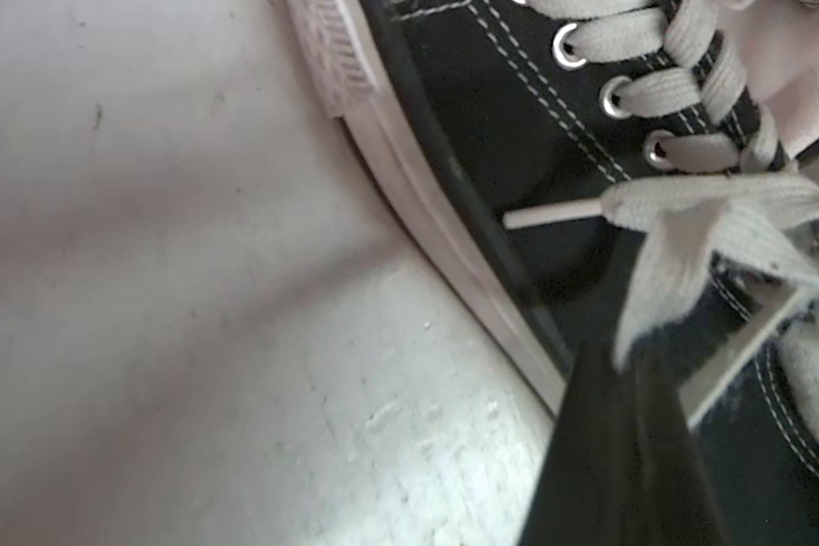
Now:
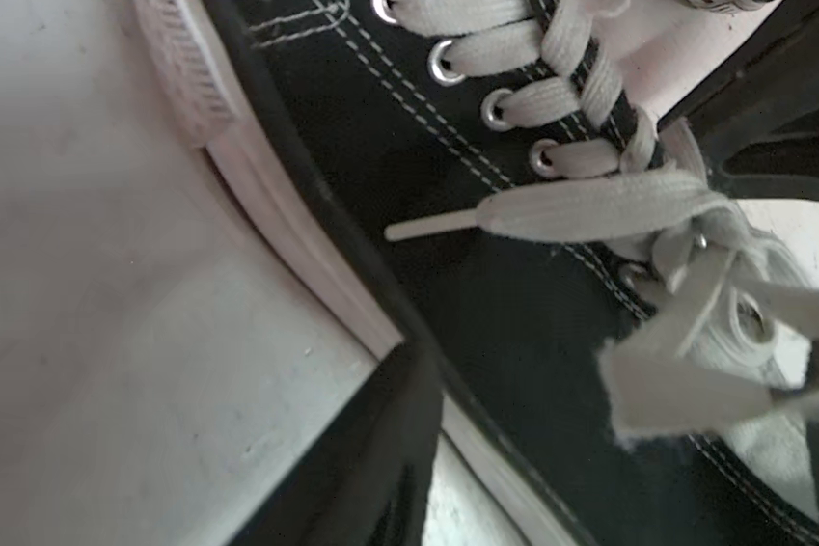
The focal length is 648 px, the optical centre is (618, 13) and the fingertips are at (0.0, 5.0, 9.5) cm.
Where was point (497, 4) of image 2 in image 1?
out of view
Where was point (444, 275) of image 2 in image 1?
[564, 261]
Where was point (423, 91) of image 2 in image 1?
[547, 73]
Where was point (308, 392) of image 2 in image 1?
[425, 364]
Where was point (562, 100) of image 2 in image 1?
[683, 92]
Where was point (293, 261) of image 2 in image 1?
[420, 235]
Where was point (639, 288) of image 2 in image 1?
[748, 289]
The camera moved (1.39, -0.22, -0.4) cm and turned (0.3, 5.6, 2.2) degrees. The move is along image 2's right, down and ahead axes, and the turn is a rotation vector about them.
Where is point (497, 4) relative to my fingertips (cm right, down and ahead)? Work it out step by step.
In image 1: out of view, so can't triangulate
Depth by eye ≈ 14.0 cm
Right of the camera = (x - centre x) × depth / focal length = (497 - 618) × 14.0 / 648 = -2.6 cm
Down from the camera = (y - centre y) × depth / focal length = (4 - 13) × 14.0 / 648 = -0.2 cm
Offset = (right, down, depth) - fingertips = (-2.6, -0.2, 14.0) - (0.0, 5.0, 9.5) = (-2.6, -5.2, 4.5) cm
Would the fingertips close on that exact spot? no
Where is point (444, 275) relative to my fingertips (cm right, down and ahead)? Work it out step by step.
In image 1: (564, 261)
Lens distortion: small
With the camera's turn undone = (564, 261) rotated by (-0.3, -5.6, -2.2) degrees = (509, 271)
Shift in x = 509 - 444 = 65 px
Pixels from centre = 509 - 618 = -109 px
Depth = (focal length × move right - pixels from centre × move ahead) / shift = (648 × 1.39 - (-109) × (-0.4)) / 65 = (900.72 - 43.6) / 65 = 857.12 / 65 = 13.2 cm
Right of the camera ≈ -3.6 cm
Down from the camera ≈ 5.0 cm
Offset = (right, down, depth) - fingertips = (-3.6, 5.0, 13.2) - (0.0, 5.0, 9.5) = (-3.6, 0.0, 3.7) cm
Would the fingertips close on that exact spot? no
